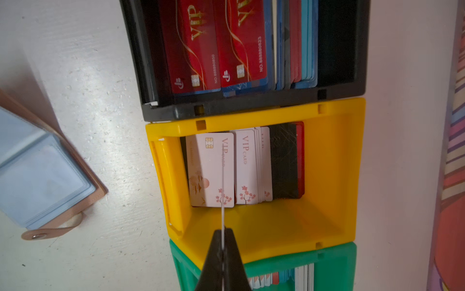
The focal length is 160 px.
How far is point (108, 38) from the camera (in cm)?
16.8
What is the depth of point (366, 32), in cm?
11.7
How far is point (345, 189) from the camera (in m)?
0.144
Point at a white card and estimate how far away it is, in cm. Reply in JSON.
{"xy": [246, 156], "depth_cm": 18.7}
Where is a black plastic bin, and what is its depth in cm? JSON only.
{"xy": [343, 15], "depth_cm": 12.6}
